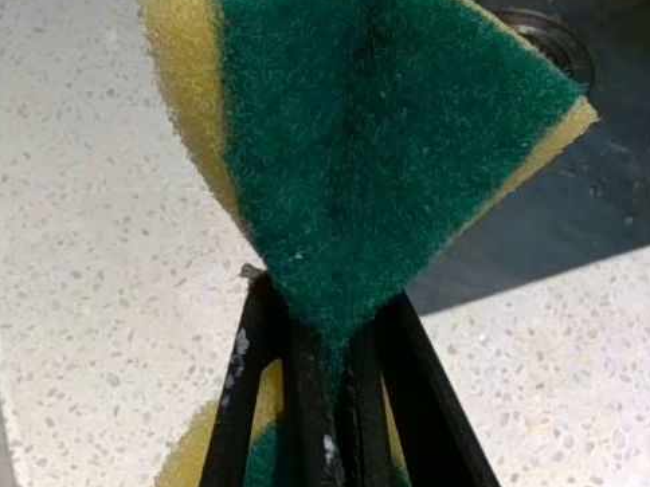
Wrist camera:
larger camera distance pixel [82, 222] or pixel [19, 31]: Pixel [19, 31].
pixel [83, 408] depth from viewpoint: 327 mm.
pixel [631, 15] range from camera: 785 mm.
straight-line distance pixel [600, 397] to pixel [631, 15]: 542 mm.
